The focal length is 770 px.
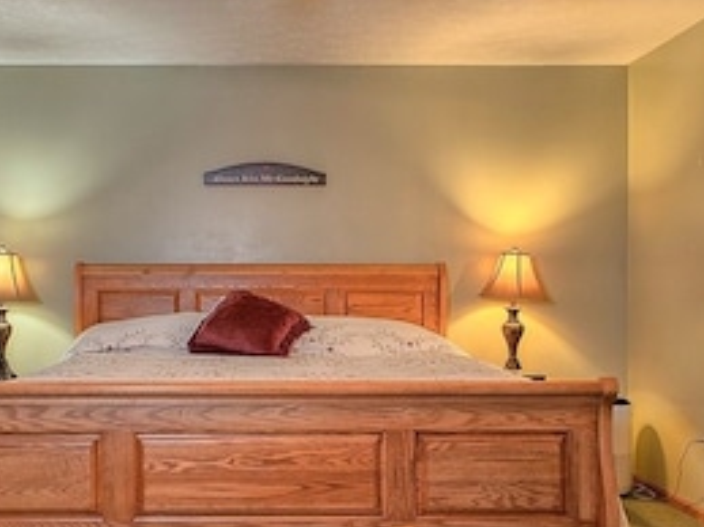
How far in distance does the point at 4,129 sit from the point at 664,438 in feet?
12.6

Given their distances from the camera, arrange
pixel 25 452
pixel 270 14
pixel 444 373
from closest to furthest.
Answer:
pixel 25 452 < pixel 444 373 < pixel 270 14

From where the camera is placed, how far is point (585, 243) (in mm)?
4476

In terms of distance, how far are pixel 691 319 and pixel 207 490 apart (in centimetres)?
271

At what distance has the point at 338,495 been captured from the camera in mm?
2153

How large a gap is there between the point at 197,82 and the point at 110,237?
973mm

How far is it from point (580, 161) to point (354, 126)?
1.26 m

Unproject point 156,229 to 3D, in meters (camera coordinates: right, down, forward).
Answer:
(-1.09, -0.18, 4.16)

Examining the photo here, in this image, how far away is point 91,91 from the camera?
4.16 m

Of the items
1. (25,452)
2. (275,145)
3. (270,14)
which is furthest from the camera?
(275,145)

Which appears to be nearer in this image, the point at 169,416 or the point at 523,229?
the point at 169,416

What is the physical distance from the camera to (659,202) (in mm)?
4207

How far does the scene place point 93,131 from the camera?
4144 millimetres

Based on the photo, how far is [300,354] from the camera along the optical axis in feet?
11.5

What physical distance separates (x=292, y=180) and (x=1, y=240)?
5.40ft

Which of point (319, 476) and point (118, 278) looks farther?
point (118, 278)

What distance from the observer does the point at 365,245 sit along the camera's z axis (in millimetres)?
4292

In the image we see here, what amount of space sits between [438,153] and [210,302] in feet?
4.90

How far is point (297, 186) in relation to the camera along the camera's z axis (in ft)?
13.9

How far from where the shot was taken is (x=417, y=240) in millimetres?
4335

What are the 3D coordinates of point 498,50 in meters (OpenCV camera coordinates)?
(0.72, -1.08, 4.13)

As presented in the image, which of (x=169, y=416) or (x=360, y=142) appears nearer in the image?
(x=169, y=416)

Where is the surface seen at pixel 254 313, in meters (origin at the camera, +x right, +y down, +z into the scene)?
(-0.47, 0.24, 3.59)
